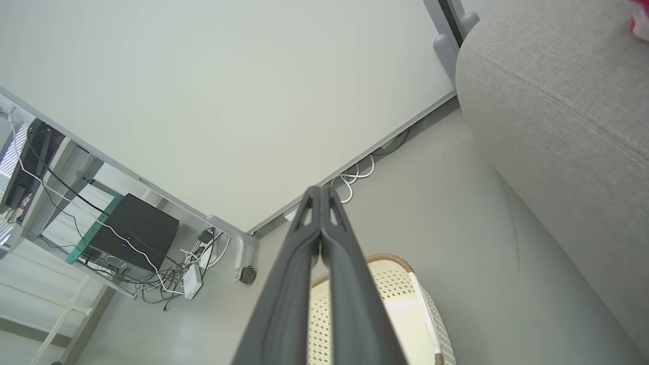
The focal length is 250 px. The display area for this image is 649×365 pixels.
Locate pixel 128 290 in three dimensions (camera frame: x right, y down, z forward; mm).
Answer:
(-1526, 862, 1892)

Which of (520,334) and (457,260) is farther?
(457,260)

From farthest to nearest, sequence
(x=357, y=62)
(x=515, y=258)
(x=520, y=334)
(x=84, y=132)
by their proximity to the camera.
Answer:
(x=84, y=132), (x=357, y=62), (x=515, y=258), (x=520, y=334)

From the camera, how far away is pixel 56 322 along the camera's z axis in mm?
2083

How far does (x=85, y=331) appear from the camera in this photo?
2.074 metres

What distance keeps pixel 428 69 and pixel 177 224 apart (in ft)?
7.689

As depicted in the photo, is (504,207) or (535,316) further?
(504,207)

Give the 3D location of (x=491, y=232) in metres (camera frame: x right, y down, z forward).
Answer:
(0.350, 0.107, 0.499)

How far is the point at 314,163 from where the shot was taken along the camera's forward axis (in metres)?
0.841

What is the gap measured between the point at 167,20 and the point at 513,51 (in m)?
0.684

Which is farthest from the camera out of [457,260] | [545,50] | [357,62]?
[357,62]

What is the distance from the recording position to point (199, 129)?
2.405 ft

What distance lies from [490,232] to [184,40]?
821 mm

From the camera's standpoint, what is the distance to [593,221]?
19.4 centimetres

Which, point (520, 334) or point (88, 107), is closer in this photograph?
point (520, 334)

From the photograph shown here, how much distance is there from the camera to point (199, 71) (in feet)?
2.079

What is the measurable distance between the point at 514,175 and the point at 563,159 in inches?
5.32

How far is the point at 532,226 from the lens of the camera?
0.455 meters

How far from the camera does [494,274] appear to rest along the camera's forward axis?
45.3cm

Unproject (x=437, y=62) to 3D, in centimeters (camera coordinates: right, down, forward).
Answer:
(31.4, -32.2, 65.7)

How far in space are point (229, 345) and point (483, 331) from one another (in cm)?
77.3

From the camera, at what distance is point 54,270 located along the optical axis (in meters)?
2.209

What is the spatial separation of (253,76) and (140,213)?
1917 millimetres
